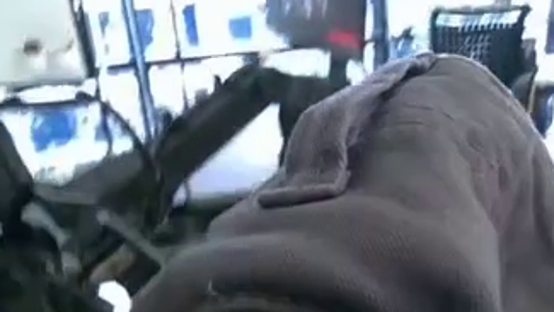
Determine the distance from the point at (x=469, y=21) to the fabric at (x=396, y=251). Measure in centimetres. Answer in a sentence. Going straight from the point at (x=469, y=21) to the fabric at (x=396, y=251) covers 262 centimeters.
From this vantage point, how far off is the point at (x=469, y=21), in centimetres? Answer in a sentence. The point at (x=469, y=21) appears at a camera distance of 247 centimeters.
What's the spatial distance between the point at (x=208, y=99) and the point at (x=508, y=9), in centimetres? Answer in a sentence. The estimated distance from the point at (x=508, y=9) to the point at (x=208, y=99) is 236 centimeters.
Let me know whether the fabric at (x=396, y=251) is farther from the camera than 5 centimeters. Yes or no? yes
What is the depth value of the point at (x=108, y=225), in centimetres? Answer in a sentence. The range from the camera to the point at (x=108, y=225) is 34 centimeters.
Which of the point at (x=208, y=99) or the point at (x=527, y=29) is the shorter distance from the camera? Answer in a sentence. Between the point at (x=208, y=99) and the point at (x=527, y=29), the lens is nearest to the point at (x=208, y=99).
